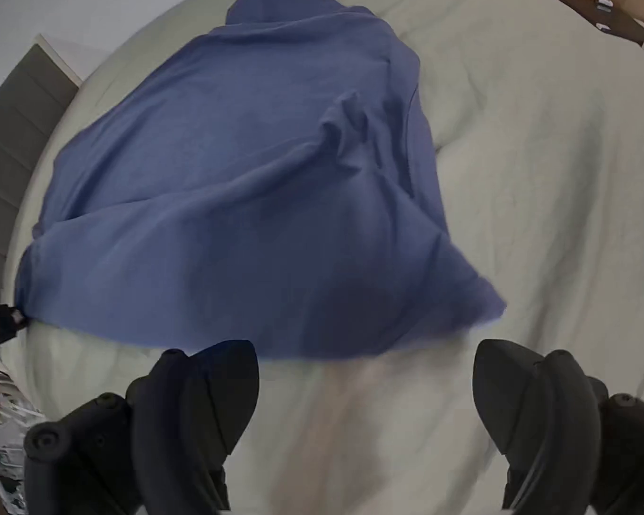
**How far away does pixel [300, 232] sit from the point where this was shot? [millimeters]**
Approximately 205 millimeters.

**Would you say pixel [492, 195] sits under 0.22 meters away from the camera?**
Yes.

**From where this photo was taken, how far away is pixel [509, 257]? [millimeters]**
Approximately 121 millimeters.

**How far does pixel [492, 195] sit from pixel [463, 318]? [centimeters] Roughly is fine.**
Approximately 7 centimeters.

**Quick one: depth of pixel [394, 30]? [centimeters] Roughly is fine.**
Approximately 20 centimeters.

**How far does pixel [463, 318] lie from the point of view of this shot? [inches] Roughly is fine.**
Approximately 5 inches.

